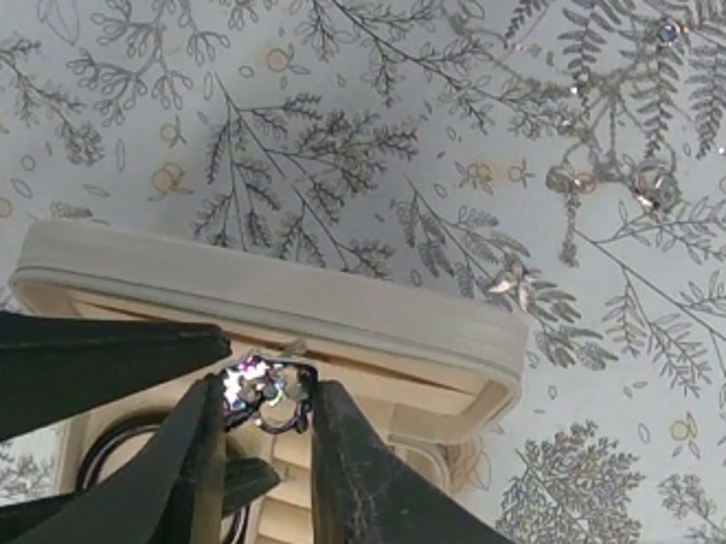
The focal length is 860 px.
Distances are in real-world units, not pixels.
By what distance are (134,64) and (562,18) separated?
17.6 centimetres

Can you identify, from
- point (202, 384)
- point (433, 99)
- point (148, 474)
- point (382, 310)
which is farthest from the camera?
point (433, 99)

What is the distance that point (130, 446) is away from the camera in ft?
1.177

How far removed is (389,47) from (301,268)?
0.473 ft

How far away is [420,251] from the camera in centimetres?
35.9

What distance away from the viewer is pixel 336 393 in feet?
0.444

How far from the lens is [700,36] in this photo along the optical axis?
353mm

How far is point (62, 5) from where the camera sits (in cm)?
35.8

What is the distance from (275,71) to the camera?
35.7 cm

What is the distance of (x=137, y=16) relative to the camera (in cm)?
35.7

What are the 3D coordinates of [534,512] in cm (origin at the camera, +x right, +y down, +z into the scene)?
(7.0, 10.0, 36.2)

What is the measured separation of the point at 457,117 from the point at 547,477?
0.152 m

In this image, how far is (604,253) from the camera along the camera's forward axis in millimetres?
358

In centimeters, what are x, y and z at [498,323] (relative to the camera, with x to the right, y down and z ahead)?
(3.8, 1.5, 24.7)

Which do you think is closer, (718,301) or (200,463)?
(200,463)

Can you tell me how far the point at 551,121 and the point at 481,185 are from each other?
0.123 feet

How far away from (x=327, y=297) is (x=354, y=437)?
133mm

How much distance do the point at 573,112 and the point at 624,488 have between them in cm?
15.4

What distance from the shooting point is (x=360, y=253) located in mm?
359

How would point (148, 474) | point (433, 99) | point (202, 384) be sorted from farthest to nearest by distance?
point (433, 99)
point (202, 384)
point (148, 474)

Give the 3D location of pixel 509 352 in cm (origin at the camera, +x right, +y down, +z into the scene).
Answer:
(4.1, 2.3, 24.7)

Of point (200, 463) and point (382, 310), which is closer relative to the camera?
point (200, 463)
